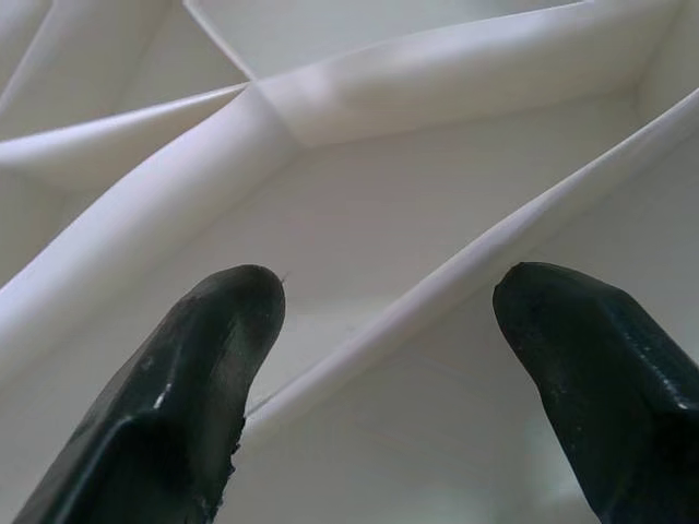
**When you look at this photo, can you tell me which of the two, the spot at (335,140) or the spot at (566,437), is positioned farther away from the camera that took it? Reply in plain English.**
It would be the spot at (335,140).

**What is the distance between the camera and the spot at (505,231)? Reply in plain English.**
About 4 in.

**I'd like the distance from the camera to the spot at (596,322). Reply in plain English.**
About 3 in.

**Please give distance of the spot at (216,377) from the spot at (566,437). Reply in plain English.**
About 2 in apart.

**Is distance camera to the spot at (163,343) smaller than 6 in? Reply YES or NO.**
YES.

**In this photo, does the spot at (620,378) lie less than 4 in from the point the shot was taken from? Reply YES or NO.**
YES.

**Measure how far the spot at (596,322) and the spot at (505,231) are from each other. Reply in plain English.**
Estimated: 1 in.

